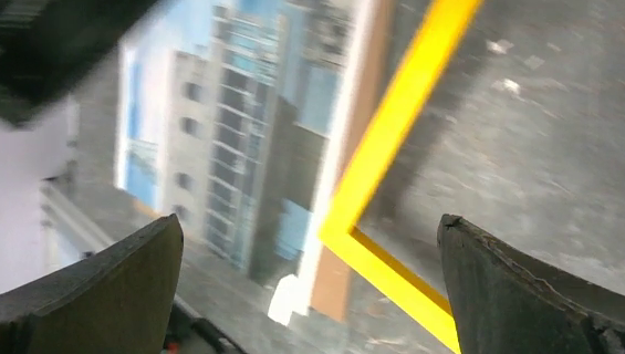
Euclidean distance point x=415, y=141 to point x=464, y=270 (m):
0.208
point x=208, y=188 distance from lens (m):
0.475
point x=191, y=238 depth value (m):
0.510
